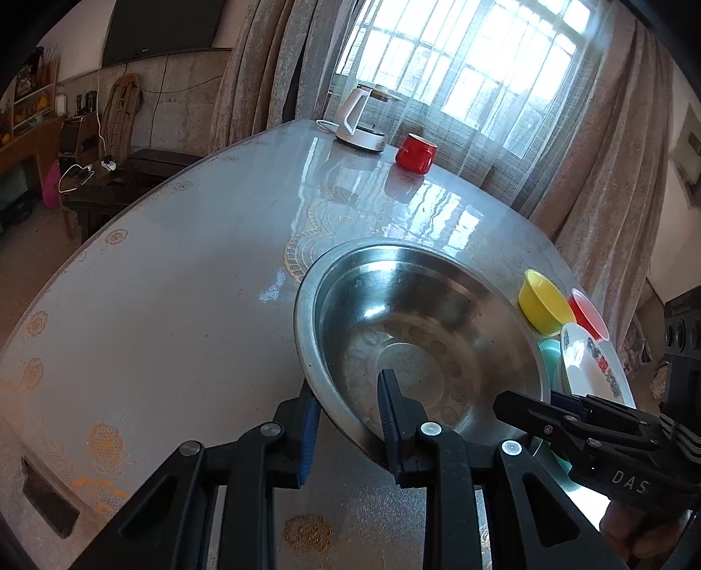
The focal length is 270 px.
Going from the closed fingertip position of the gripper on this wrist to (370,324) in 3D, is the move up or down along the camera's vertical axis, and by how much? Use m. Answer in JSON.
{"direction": "up", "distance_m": 0.021}

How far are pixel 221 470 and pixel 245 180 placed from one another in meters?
0.349

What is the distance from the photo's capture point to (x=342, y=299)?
0.565 ft

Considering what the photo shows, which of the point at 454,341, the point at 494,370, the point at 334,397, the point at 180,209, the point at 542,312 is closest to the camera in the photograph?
the point at 334,397

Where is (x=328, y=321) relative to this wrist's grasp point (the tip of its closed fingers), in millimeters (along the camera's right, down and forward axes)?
(-11, -26, 26)

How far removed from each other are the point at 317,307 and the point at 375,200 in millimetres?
304

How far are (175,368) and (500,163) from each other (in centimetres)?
129.9

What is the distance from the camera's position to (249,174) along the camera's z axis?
0.331m

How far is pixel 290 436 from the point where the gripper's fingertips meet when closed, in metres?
0.056

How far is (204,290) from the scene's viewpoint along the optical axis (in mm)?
186

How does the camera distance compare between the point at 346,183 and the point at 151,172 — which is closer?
the point at 346,183

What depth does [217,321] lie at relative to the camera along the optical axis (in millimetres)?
174

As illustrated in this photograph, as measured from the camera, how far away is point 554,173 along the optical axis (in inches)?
30.83

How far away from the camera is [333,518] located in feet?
0.377

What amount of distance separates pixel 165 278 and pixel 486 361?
0.264 m

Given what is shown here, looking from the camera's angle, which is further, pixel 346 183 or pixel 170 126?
pixel 170 126

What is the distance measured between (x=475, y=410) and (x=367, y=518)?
0.352 feet

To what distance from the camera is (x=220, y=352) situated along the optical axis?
16.0 centimetres

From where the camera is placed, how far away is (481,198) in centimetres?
69.2

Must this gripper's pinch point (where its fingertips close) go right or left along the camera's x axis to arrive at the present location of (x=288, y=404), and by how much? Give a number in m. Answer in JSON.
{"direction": "left", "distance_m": 0.023}

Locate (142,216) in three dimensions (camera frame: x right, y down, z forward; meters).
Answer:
(-0.221, -0.096, 0.214)

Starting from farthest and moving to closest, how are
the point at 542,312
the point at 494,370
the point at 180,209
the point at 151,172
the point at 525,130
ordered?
the point at 151,172 > the point at 525,130 > the point at 542,312 > the point at 180,209 > the point at 494,370

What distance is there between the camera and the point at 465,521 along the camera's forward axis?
4.2 centimetres

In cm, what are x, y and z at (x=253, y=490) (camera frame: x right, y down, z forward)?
(-2.4, 4.6, 5.3)

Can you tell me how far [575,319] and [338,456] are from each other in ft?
1.380

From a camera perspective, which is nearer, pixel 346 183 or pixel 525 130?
pixel 346 183

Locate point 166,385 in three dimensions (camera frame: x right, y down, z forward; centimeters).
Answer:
(-11.1, 4.8, 13.1)
